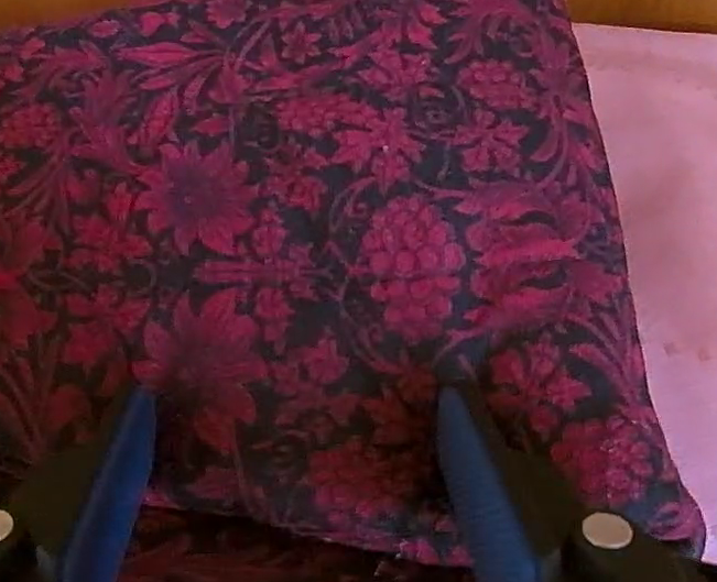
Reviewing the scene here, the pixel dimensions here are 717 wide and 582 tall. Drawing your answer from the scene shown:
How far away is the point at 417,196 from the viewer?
13.5cm

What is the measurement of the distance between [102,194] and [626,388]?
11.5cm

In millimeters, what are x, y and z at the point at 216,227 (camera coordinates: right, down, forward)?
(-29, -13, 135)

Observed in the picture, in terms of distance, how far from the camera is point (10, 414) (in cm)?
11.9

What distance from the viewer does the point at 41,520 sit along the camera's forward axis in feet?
0.253

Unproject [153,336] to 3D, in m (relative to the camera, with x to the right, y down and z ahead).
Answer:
(-0.039, 0.009, 0.125)

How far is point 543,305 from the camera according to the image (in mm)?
121

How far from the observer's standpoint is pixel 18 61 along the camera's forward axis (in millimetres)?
173

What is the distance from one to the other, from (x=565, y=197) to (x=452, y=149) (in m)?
0.026

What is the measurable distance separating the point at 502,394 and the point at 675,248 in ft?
0.349

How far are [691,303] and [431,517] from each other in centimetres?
10.7

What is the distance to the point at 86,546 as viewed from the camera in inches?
3.03

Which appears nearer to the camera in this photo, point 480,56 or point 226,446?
point 226,446

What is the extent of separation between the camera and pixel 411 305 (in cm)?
12.5

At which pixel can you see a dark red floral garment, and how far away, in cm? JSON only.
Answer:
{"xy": [183, 206], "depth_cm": 13.9}

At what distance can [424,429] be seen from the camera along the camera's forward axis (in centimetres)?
11.5
